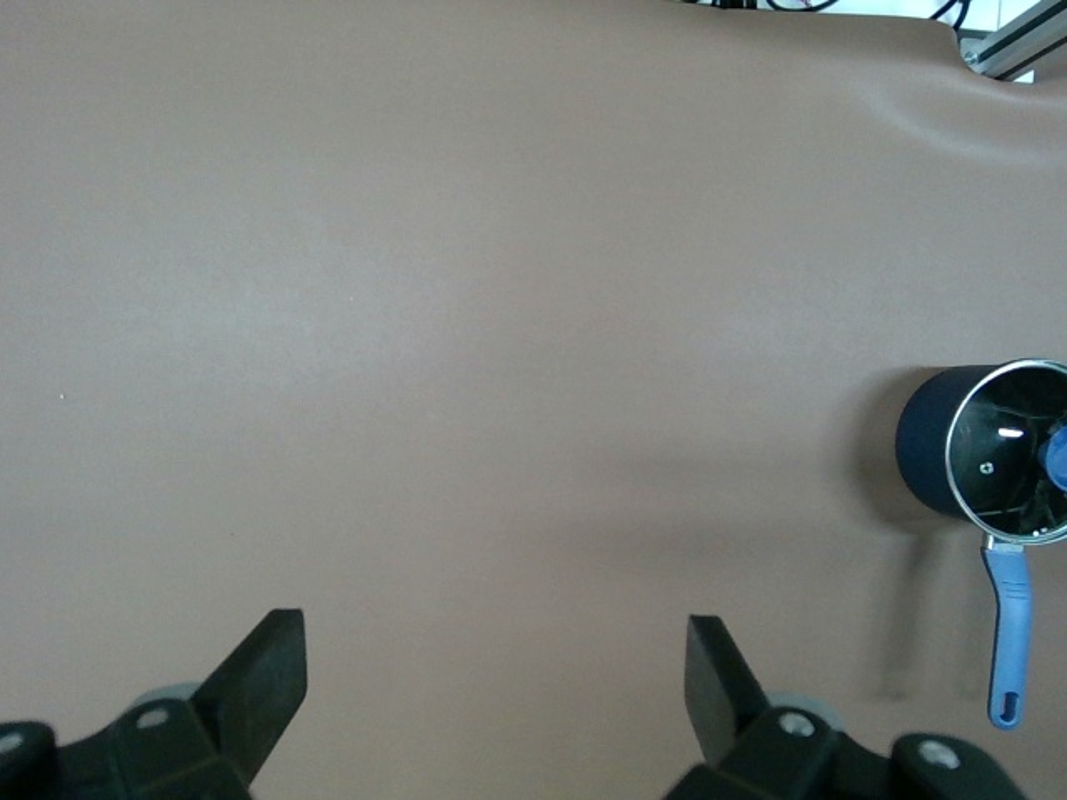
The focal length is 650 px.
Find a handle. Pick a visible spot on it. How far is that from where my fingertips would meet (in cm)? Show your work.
Where the fingertips would meet: at (498, 651), depth ≈ 16.4 cm
Handle: at (1006, 559), depth ≈ 60.8 cm
Forward = object depth - fingertip depth = 60.8 - 16.4 = 44.4 cm
Right of the fingertips ≈ 45.4 cm
Down from the fingertips ≈ 8.2 cm
Straight-line distance = √(forward² + right² + down²) = √(44.4² + 45.4² + 8.2²) = 64.0 cm
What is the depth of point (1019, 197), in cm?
67.0
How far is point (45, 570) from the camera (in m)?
0.62
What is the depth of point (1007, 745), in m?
0.69
